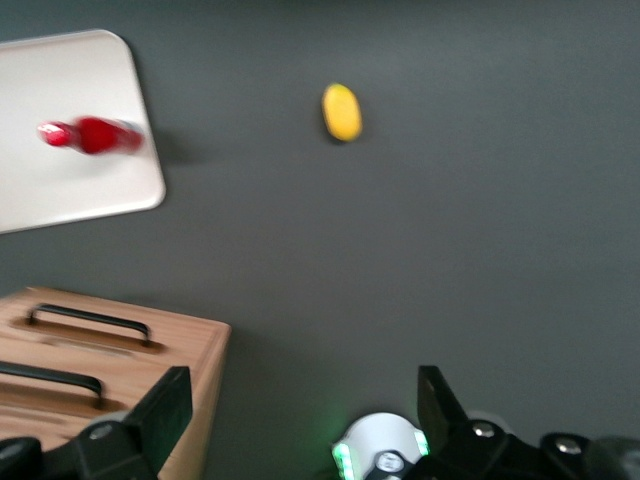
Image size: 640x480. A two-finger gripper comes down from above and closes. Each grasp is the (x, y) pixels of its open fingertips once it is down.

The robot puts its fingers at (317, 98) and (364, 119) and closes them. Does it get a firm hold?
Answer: Yes

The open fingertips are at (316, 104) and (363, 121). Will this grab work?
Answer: Yes

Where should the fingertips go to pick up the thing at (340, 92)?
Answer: [[319, 118], [362, 109]]

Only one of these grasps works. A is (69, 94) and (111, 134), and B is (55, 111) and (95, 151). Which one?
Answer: B

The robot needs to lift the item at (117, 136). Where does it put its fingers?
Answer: [[66, 158], [67, 111]]

